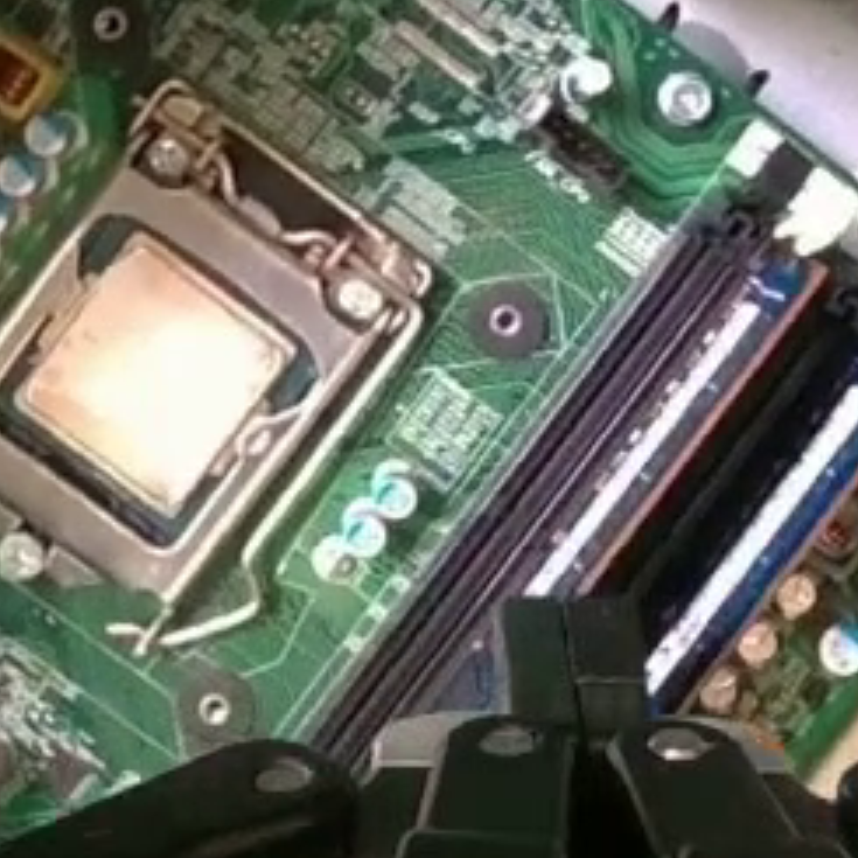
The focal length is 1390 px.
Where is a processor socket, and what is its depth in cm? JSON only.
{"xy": [225, 313], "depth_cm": 20.7}
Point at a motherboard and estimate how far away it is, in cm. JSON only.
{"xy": [64, 253], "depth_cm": 20.7}
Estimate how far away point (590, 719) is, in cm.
12.8
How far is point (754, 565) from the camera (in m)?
0.189
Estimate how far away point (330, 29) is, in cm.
21.1
